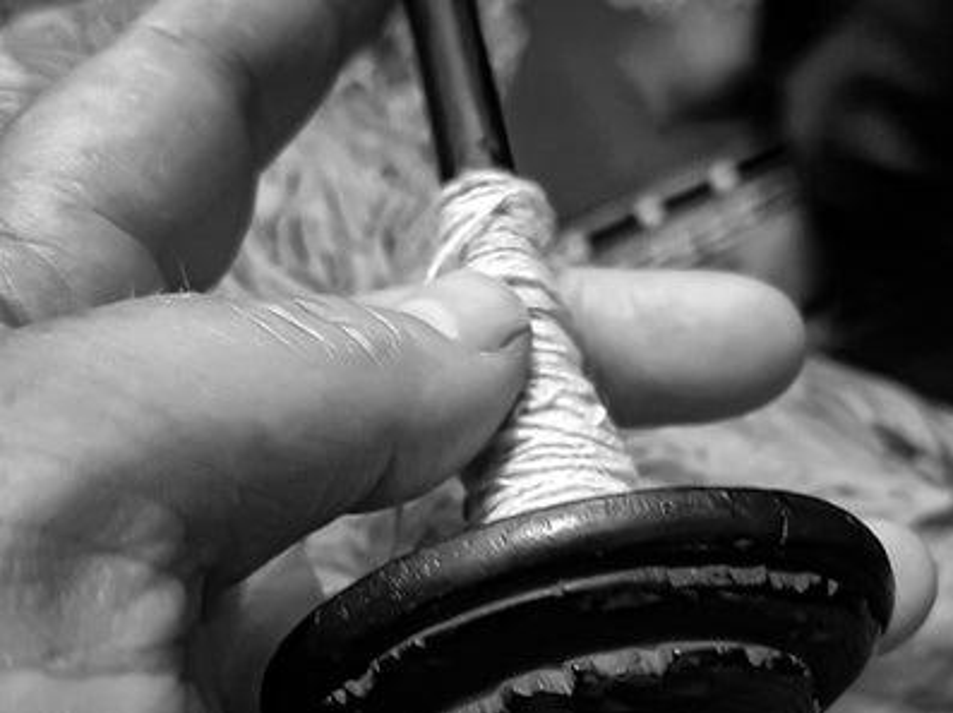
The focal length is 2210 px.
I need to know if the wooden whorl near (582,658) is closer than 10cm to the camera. no
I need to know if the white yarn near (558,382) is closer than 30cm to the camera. yes
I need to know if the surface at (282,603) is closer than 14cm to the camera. no
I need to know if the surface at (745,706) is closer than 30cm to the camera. yes
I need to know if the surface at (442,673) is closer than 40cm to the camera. yes
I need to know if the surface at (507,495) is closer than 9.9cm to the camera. no
